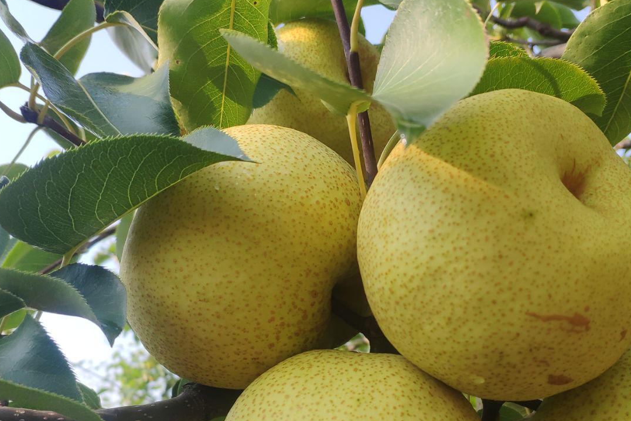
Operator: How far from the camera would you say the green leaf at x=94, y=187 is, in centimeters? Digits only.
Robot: 31.5
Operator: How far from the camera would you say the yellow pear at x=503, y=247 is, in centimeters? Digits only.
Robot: 29.1
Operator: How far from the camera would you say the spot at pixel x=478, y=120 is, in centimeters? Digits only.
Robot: 30.7
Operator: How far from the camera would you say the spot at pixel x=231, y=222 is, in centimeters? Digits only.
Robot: 33.7
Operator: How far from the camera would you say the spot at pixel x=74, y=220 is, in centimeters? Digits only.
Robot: 32.6
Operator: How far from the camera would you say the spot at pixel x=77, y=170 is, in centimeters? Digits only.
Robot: 31.1
